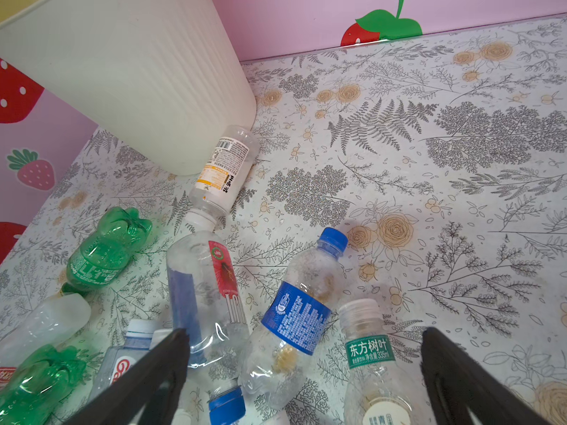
fingertip line-up move for the blue-capped Pepsi bottle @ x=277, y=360	0.022 meters to the left, then 0.115 meters down
jaw tips to the blue-capped Pepsi bottle forward along the gripper's axis	0.066 meters
the red-lettered label @ x=225, y=276 lateral displacement relative to the gripper	0.087 meters to the left
forward gripper travel left to the red-lettered label @ x=225, y=276	0.145 meters
